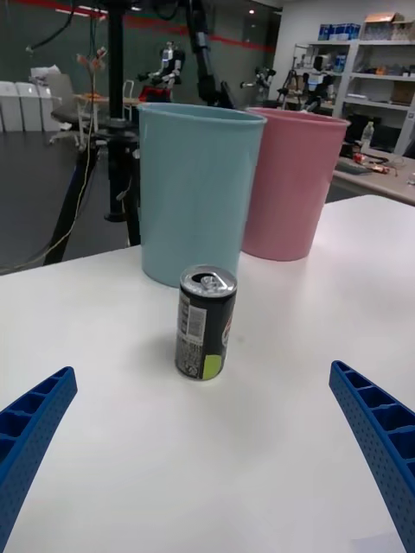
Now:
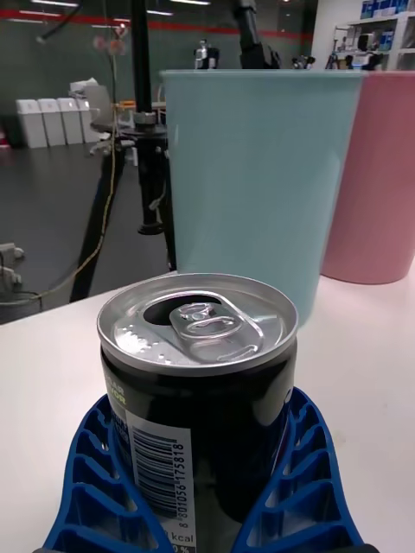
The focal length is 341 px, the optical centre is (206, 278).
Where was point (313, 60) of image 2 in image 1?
[274, 72]
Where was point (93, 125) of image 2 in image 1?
[54, 114]
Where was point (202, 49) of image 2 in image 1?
[169, 50]
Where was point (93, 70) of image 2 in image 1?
[56, 57]
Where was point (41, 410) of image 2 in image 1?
[47, 323]
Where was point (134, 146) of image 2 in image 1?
[106, 146]
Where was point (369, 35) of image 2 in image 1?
[324, 57]
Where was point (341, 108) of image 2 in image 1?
[246, 142]
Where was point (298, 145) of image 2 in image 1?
[220, 162]
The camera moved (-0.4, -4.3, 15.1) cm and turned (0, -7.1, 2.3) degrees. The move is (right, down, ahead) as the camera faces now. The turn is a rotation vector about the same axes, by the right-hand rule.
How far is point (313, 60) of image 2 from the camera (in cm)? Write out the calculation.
Match in image 1: (274, 72)
Lens distortion: small
Without the rotation = (274, 72) rotated by (0, 7.1, -2.3) degrees = (311, 62)
Disparity in x = 311 - 313 = -2 px, too small to triangulate
Depth by eye ~ 671.5 cm
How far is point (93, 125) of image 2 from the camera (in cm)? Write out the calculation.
Match in image 1: (54, 114)
Lens distortion: small
Without the rotation = (54, 114) rotated by (0, 7.1, -2.3) degrees = (96, 127)
Disparity in x = 96 - 93 = 3 px, too small to triangulate
Depth by eye ~ 510.0 cm
